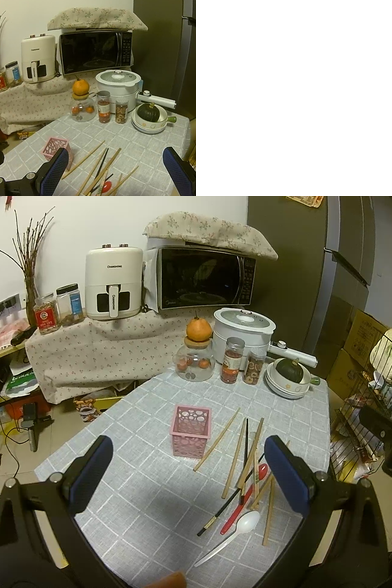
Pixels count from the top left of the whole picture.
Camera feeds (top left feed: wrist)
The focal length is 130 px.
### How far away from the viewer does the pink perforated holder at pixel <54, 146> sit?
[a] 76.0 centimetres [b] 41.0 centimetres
[b]

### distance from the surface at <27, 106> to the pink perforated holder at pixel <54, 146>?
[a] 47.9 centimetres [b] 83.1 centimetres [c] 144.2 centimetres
[a]

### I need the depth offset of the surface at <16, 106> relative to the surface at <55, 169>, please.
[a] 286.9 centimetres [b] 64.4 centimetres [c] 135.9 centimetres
[b]

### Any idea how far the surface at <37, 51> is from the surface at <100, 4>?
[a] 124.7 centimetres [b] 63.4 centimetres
[b]

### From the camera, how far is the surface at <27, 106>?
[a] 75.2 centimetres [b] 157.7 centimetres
[a]

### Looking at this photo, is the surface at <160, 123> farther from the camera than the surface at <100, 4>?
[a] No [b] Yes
[a]

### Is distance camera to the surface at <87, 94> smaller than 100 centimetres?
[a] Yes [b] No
[a]

